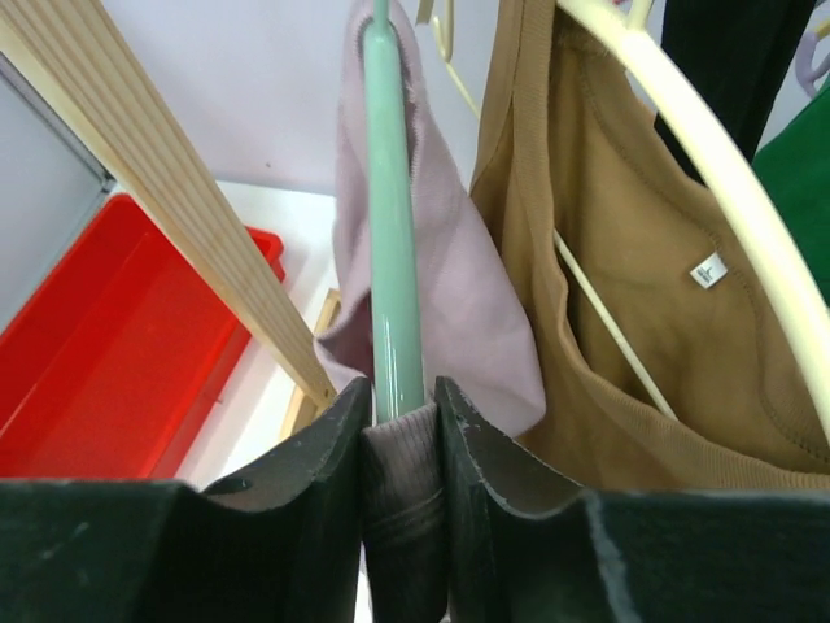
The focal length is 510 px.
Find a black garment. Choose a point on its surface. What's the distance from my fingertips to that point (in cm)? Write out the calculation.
Where the fingertips would meet: at (402, 385), depth ≈ 14.9 cm
Black garment: at (733, 46), depth ≈ 21.7 cm
Ahead = object depth − fingertip depth = 21.7 − 14.9 = 6.8 cm
Right of the fingertips ≈ 14.1 cm
Down from the fingertips ≈ -13.6 cm
Distance = √(ahead² + right² + down²) = √(6.8² + 14.1² + (-13.6)²) = 20.7 cm
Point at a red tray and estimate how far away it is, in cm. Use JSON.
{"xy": [119, 356], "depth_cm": 69.7}
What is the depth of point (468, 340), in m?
0.225
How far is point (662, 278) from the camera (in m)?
0.253
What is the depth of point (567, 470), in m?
0.319
